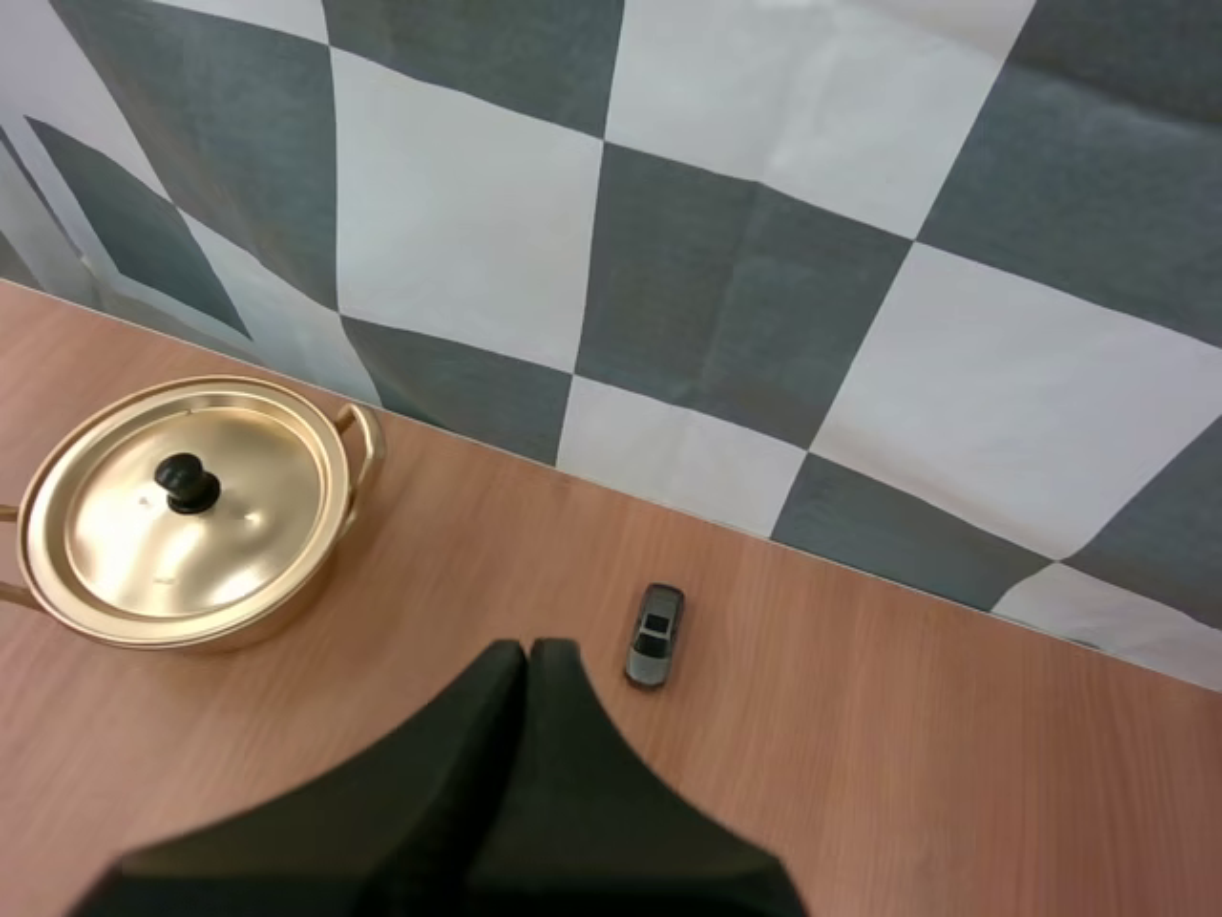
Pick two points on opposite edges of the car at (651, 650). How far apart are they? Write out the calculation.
Physical size ≈ 6.4 cm
Edges: (643, 686), (667, 584)
Apparent size = √((667 - 643)² + (686 - 584)²) = 105 px
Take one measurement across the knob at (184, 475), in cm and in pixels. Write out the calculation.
Physical size ≈ 3.4 cm
Edges: (173, 455), (203, 510)
Apparent size = √((203 - 173)² + (510 - 455)²) = 63 px
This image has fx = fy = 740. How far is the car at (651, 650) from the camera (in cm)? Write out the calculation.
Distance from the camera = focal length · physical size / apparent size = 740 · 6.4 / 105 = 45.1 cm
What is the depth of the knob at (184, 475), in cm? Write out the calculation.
Distance from the camera = focal length · physical size / apparent size = 740 · 3.4 / 63 = 39.9 cm
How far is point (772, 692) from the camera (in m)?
0.46
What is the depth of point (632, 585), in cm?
48.6
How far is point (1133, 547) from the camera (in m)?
0.40
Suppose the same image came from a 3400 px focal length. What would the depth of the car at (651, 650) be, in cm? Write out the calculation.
Distance from the camera = focal length · physical size / apparent size = 3400 · 6.4 / 105 = 207.2 cm
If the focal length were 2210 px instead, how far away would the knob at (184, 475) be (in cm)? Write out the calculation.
Distance from the camera = focal length · physical size / apparent size = 2210 · 3.4 / 63 = 119.3 cm
